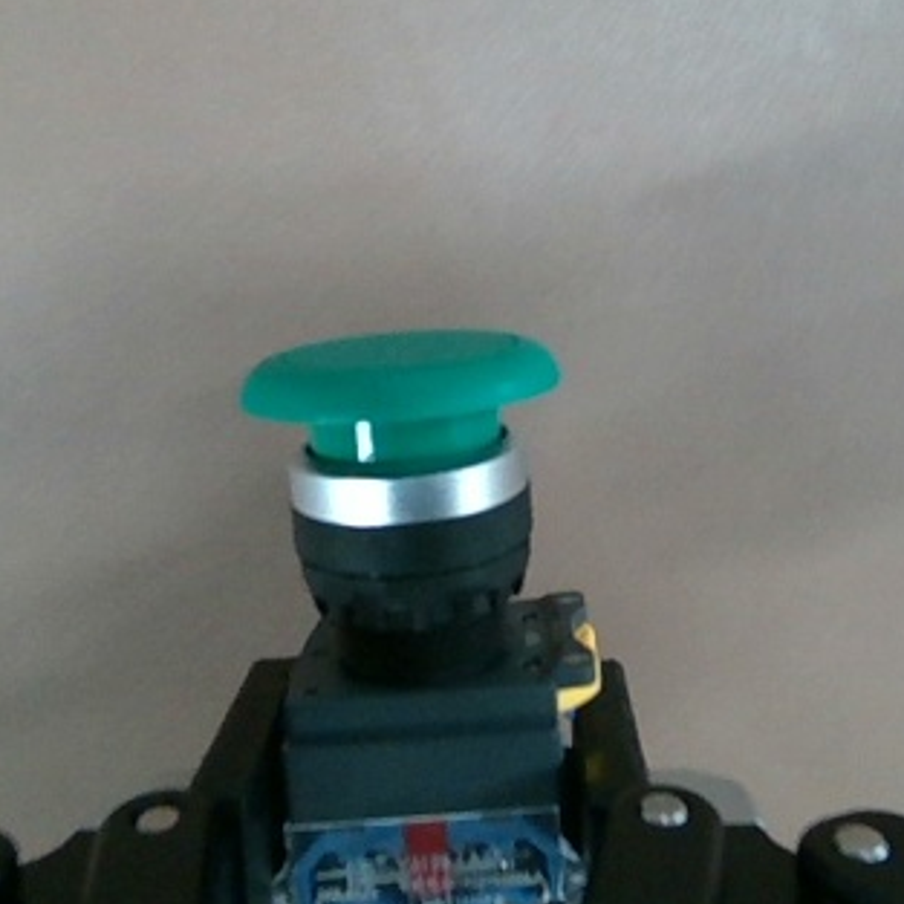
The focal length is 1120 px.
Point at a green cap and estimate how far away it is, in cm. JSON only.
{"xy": [391, 405], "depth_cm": 12.6}
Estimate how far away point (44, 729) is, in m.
0.244
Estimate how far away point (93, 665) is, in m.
0.242
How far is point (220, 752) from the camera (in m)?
0.133
